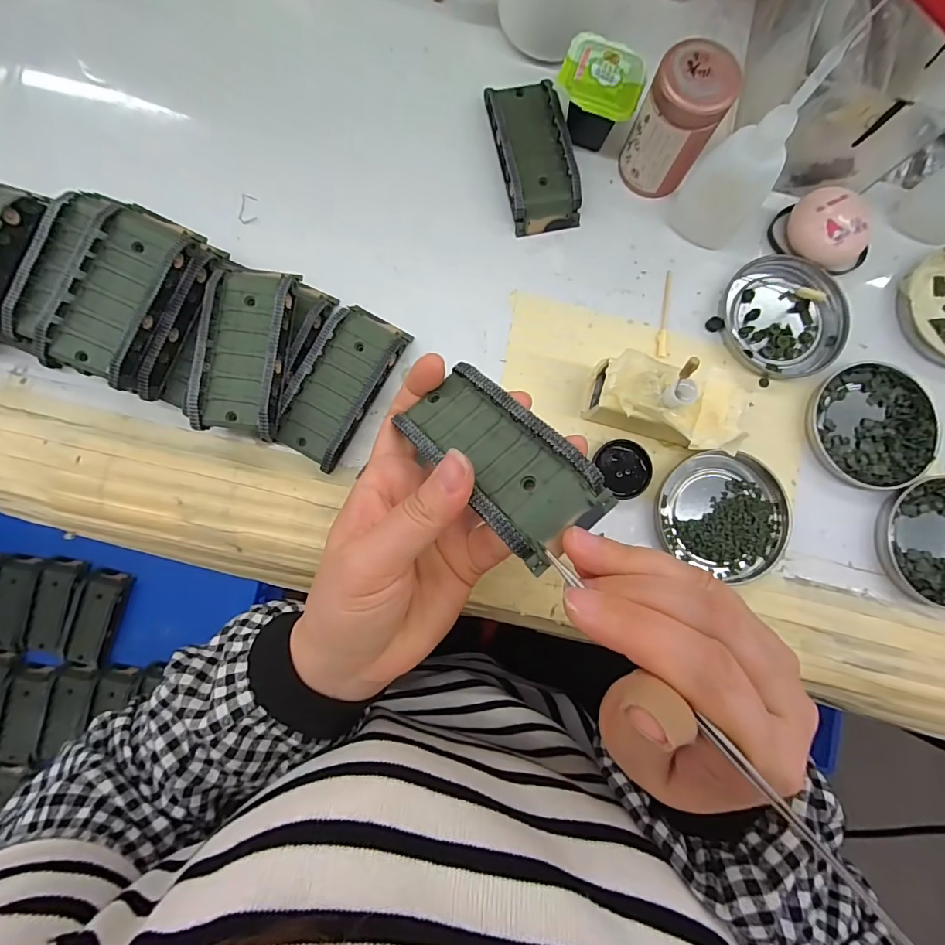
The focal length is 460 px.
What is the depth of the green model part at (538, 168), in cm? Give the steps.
Opposite edges: (520, 86), (553, 230)
Real span: about 9.5 cm
Span in the image = sqrt((553 - 520)^2 + (230 - 86)^2) = 148 px
Distance from the camera = focal length * real span / span in the image = 460 * 9.5 / 148 = 29.5 cm
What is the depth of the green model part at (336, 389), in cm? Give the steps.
Opposite edges: (376, 317), (296, 451)
Real span: about 9.3 cm
Span in the image = sqrt((376 - 296)^2 + (451 - 317)^2) = 156 px
Distance from the camera = focal length * real span / span in the image = 460 * 9.3 / 156 = 27.4 cm
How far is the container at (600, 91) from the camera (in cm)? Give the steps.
Opposite edges: (615, 42), (576, 146)
Real span: about 7.0 cm
Span in the image = sqrt((615 - 576)^2 + (146 - 42)^2) = 111 px
Distance from the camera = focal length * real span / span in the image = 460 * 7.0 / 111 = 29.0 cm
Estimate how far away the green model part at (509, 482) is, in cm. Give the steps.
Opposite edges: (443, 380), (590, 529)
Real span: about 8.7 cm
Span in the image = sqrt((590 - 443)^2 + (529 - 380)^2) = 209 px
Distance from the camera = focal length * real span / span in the image = 460 * 8.7 / 209 = 19.1 cm
